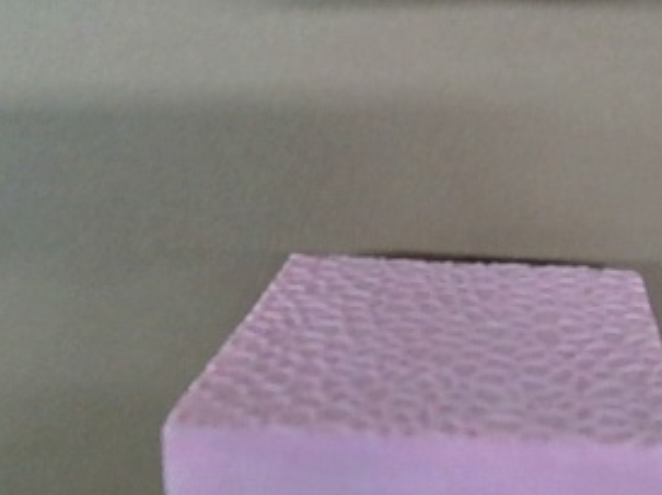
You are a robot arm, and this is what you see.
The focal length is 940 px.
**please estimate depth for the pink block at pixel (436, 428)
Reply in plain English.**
It's roughly 0.107 m from the lens.

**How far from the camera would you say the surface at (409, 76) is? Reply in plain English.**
Looks like 0.166 m.

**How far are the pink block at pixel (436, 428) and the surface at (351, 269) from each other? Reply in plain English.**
approx 0.055 m

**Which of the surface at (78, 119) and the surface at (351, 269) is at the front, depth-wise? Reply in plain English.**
The nearer one is the surface at (351, 269).

